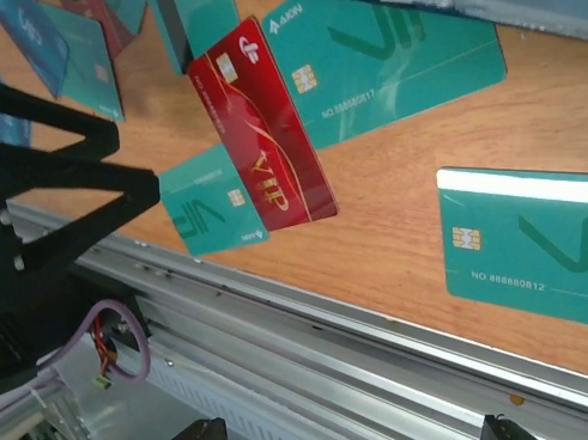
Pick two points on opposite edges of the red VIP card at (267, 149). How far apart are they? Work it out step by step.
True size ≈ 8.4 cm
Edges: (220, 41), (299, 222)
Apparent size = √((299 − 220)² + (222 − 41)²) = 197 px
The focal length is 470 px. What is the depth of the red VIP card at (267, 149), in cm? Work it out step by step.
Depth = focal length × true size ÷ apparent size = 470 × 8.4 ÷ 197 = 20.0 cm
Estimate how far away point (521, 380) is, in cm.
20.8
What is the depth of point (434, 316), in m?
0.204
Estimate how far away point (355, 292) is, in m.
0.227
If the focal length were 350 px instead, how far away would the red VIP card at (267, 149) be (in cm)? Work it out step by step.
Depth = focal length × true size ÷ apparent size = 350 × 8.4 ÷ 197 = 14.9 cm
